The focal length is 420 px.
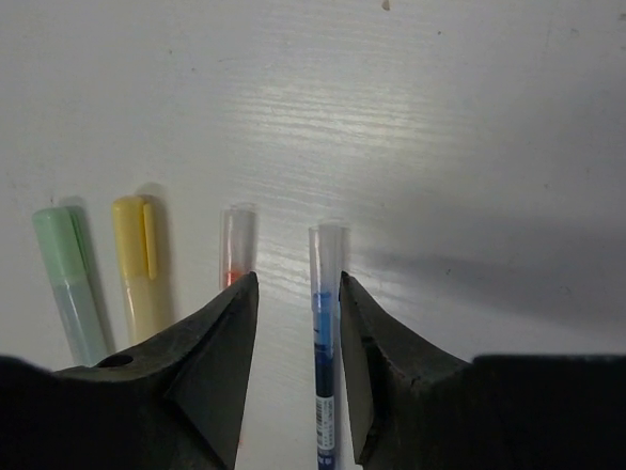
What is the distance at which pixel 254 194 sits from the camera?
0.648ft

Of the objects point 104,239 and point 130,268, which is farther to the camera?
point 104,239

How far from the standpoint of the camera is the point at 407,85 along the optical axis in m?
0.162

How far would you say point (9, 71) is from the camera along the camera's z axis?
0.240 m

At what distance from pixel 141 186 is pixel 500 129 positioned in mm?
174

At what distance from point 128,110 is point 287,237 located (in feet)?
0.350

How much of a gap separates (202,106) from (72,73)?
85 mm

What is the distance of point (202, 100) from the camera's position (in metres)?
0.196

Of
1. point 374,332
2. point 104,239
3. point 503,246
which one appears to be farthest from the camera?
point 104,239

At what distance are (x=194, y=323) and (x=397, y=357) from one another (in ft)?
0.159

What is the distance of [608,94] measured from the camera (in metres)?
0.139

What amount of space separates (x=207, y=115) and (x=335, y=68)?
66 millimetres

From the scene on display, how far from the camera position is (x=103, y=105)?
0.219 m

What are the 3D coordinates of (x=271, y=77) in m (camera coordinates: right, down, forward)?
(-0.018, -0.068, 0.181)

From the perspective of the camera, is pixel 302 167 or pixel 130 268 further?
pixel 130 268

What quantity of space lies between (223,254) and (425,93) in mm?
120

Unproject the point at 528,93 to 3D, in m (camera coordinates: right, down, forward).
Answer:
(0.076, -0.050, 0.147)

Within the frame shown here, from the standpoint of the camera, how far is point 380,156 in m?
0.172

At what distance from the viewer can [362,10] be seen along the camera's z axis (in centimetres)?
16.1

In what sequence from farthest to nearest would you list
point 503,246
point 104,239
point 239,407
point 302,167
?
point 104,239
point 302,167
point 503,246
point 239,407

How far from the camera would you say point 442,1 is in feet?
0.494

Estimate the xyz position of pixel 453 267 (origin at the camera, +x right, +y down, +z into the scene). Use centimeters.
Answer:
(5.7, 1.3, 17.1)

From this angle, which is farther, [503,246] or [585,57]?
[503,246]
